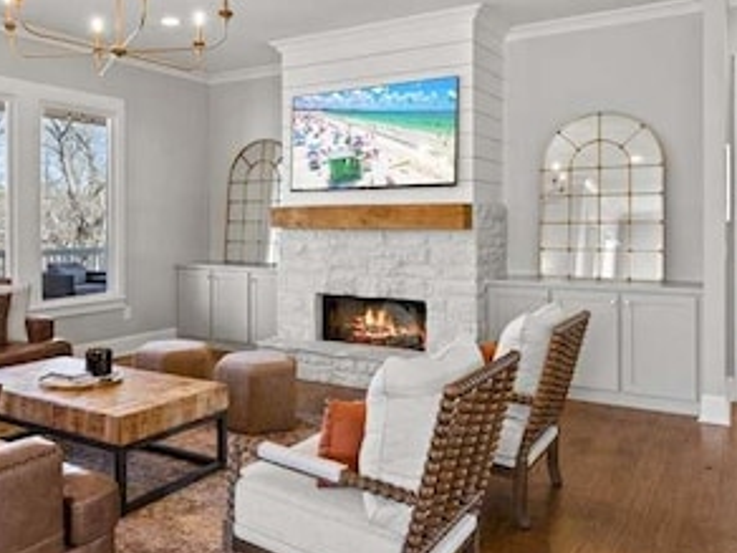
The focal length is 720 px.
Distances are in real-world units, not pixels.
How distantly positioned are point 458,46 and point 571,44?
0.99 meters

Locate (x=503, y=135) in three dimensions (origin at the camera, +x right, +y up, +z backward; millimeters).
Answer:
(1093, 1195, -6121)

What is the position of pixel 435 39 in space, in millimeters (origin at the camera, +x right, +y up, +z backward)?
(494, 1850, -5581)

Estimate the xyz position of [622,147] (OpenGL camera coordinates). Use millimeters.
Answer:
(1915, 1010, -5764)

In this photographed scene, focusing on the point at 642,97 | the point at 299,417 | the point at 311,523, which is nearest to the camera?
the point at 311,523

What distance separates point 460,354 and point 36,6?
454 centimetres

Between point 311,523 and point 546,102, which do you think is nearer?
point 311,523

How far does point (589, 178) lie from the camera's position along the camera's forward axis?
589cm

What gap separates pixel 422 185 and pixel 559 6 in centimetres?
165

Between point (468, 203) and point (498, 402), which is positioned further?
point (468, 203)

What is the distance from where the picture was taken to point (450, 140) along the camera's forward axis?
5.56 m

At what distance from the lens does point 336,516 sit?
7.07 feet

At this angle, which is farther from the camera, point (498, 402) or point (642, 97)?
point (642, 97)

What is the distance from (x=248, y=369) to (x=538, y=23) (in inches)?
144

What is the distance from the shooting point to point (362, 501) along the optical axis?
222 cm

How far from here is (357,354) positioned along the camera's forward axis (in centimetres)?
579

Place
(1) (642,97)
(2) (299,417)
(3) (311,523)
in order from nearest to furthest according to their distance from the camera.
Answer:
(3) (311,523) < (2) (299,417) < (1) (642,97)

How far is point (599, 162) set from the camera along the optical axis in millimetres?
5844

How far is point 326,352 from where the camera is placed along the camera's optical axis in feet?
19.4

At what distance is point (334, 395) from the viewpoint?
5.47 m

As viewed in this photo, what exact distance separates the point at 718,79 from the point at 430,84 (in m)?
1.92

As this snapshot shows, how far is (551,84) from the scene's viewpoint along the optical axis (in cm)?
596

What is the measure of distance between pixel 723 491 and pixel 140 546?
2.79 meters
